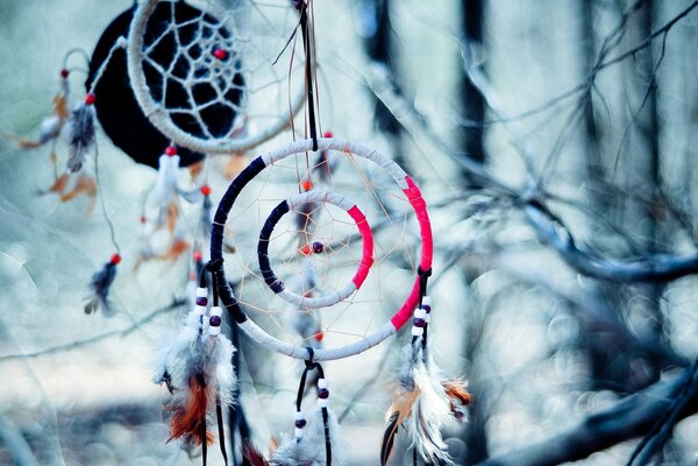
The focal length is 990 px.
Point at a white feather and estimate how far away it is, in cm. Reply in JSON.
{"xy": [165, 183], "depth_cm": 82.6}
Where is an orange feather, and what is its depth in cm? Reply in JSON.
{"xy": [192, 414], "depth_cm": 63.3}
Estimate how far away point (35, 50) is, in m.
0.83
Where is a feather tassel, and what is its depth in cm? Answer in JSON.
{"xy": [197, 376], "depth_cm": 63.2}
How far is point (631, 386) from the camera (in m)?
0.86
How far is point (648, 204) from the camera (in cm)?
84.3
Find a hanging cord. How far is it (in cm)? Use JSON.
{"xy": [104, 203], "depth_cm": 84.2}
